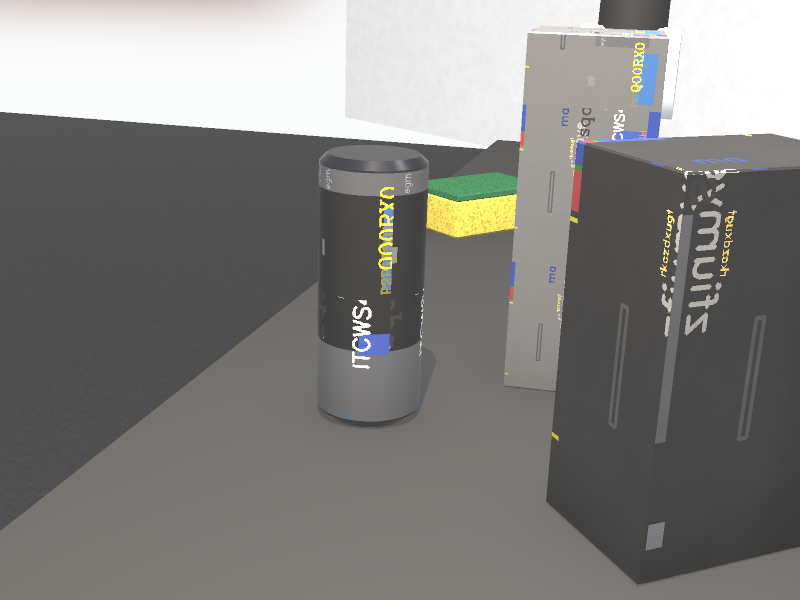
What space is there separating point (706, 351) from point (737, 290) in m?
0.024

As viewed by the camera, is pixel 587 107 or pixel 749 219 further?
pixel 587 107

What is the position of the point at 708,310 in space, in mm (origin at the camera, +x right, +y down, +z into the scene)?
(108, 4, 353)

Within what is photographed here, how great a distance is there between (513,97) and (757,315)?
4821 millimetres

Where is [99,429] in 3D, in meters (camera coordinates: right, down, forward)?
(-0.571, 0.246, 1.922)

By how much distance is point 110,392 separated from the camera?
82.25 inches

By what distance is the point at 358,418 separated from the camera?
500 millimetres

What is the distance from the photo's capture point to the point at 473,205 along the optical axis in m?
0.871

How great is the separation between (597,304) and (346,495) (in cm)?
13.9

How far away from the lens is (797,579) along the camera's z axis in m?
0.388

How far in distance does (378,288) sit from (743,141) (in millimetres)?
176

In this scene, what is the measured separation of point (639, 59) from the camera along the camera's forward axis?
1.625ft

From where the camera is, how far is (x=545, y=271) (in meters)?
0.537

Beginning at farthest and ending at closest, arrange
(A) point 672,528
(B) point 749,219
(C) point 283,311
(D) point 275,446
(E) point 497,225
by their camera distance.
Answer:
(E) point 497,225, (C) point 283,311, (D) point 275,446, (A) point 672,528, (B) point 749,219

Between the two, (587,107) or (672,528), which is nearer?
(672,528)

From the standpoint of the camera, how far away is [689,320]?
351 millimetres

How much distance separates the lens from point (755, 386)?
0.373 meters

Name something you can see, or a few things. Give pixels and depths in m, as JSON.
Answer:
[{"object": "sponge", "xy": [472, 204], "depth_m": 0.870}, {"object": "can", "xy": [371, 282], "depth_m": 0.478}]
